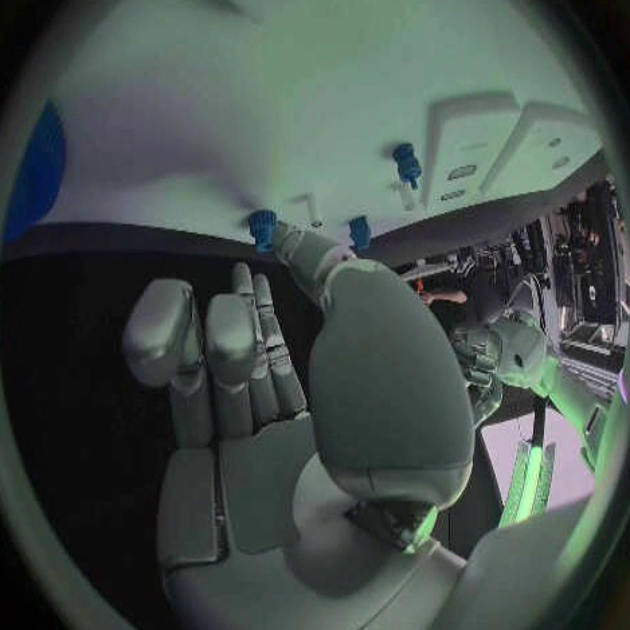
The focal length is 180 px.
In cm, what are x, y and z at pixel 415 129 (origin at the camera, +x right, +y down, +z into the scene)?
(5.4, -7.9, 6.8)

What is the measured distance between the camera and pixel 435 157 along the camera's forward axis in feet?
0.265

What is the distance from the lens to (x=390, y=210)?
0.539ft

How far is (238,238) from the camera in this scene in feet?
0.480

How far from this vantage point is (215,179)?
7.6 centimetres

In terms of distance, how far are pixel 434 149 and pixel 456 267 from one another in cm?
154.7

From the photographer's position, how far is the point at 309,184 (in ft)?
0.346

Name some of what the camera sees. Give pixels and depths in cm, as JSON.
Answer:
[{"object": "small blue peg", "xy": [262, 229], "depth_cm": 12.0}]

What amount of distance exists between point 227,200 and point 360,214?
0.122 meters

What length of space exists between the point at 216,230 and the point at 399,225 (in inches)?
8.27

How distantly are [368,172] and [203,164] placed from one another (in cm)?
9.9

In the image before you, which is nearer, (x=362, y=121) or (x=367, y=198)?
(x=362, y=121)

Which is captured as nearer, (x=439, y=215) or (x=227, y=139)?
(x=227, y=139)

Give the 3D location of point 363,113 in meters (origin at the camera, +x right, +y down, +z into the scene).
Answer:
(0.022, -0.072, 0.060)

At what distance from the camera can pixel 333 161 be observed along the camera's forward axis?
0.292 ft

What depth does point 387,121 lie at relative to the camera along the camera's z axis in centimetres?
6.4

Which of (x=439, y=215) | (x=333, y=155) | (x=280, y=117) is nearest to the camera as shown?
(x=280, y=117)

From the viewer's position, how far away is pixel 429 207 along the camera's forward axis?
0.523ft
